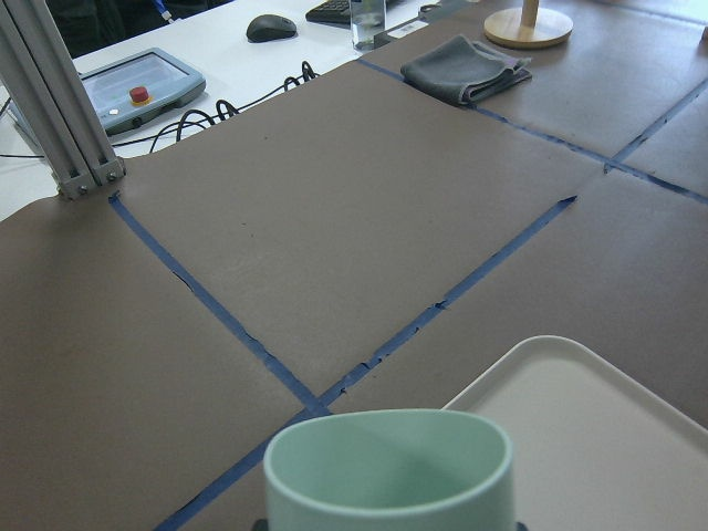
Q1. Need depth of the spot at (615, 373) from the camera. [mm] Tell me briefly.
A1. Estimated at 341 mm.

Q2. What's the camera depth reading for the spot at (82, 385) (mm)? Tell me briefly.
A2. 380 mm, roughly.

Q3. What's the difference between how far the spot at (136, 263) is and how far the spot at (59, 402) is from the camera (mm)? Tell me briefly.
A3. It's 101 mm farther away.

